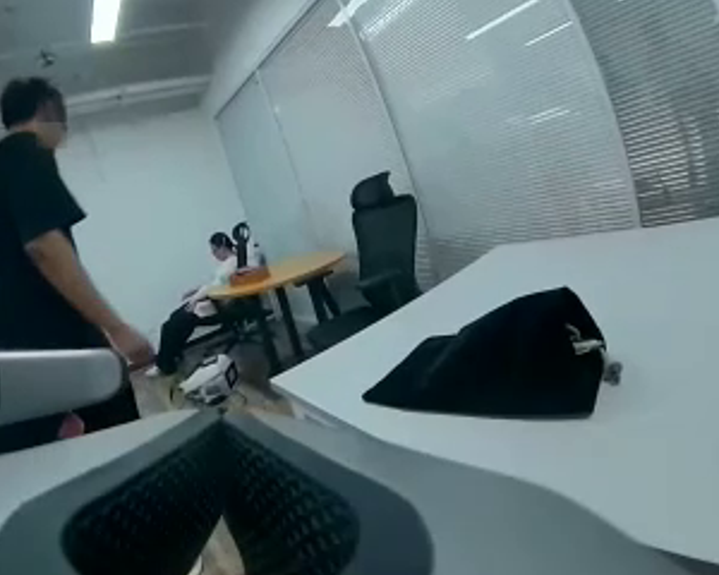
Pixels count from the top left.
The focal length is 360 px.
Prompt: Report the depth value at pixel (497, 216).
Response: about 1.79 metres

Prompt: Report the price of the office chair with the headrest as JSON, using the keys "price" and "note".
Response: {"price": null, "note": "The price can't be told from the photo."}

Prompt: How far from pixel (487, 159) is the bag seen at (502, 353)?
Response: about 1.41 metres

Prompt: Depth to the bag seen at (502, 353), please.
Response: about 0.53 metres

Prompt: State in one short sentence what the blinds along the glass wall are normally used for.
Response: Blinds are normally used to block light and give privacy.

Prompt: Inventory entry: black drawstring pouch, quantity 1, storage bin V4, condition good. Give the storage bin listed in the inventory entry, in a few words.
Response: Storage bin V4

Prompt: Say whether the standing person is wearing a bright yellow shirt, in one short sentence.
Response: No, the standing person's shirt is black.

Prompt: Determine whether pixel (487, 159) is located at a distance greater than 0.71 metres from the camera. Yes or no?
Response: yes

